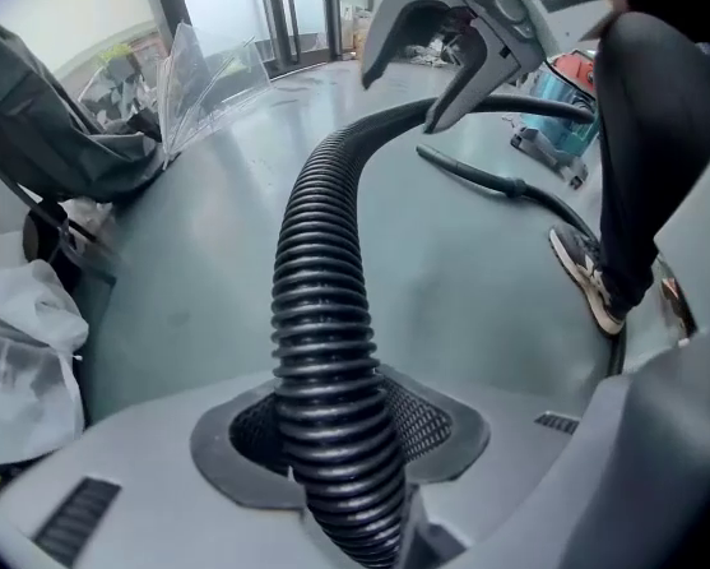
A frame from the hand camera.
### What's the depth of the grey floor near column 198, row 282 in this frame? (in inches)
11.8 in.

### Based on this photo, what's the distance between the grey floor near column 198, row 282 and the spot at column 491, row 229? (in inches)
22.9 in.

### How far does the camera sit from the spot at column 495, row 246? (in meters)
0.322 m.

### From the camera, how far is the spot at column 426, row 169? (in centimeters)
40.8 cm.

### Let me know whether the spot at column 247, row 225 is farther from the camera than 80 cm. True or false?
False.

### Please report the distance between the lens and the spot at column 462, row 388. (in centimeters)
23.1 cm.

